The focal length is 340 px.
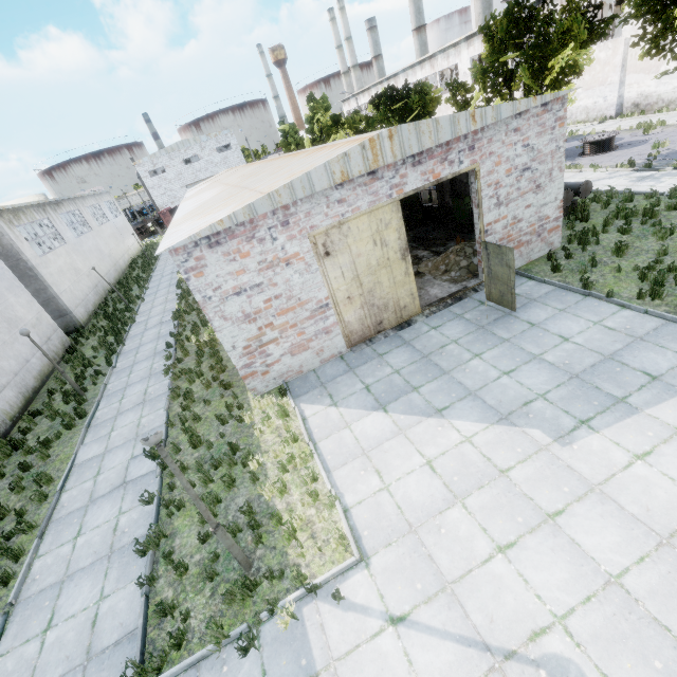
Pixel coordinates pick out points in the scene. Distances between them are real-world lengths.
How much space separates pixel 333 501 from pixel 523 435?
4.08 m

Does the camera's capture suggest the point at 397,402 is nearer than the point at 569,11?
Yes

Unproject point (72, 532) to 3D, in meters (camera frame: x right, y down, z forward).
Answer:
(-6.57, 4.79, 8.36)

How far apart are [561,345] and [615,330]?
4.38 feet

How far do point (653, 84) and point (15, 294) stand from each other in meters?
43.7

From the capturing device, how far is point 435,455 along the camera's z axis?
23.4ft

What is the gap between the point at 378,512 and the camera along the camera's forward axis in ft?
21.3

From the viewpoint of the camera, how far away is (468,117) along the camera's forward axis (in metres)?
9.31

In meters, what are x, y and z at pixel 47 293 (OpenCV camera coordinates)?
(-18.60, -2.87, 21.61)

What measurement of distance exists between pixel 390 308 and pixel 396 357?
1.81m

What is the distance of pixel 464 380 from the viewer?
8664 millimetres

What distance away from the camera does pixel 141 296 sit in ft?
82.6

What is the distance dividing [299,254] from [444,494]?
6.82 meters

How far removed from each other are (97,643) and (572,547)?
323 inches

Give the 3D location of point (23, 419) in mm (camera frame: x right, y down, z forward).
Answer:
(-12754, 3280, 13719)

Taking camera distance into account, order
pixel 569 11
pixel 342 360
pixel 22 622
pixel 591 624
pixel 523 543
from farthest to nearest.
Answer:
pixel 569 11 > pixel 342 360 > pixel 22 622 > pixel 523 543 > pixel 591 624

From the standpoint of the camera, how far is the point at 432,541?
19.0 ft

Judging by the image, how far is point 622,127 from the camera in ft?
81.6

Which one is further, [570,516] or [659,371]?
[659,371]

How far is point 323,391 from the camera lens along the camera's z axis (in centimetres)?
997

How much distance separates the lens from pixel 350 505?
22.2 feet

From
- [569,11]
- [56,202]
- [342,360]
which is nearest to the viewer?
[342,360]

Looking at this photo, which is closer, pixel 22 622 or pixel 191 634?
pixel 191 634
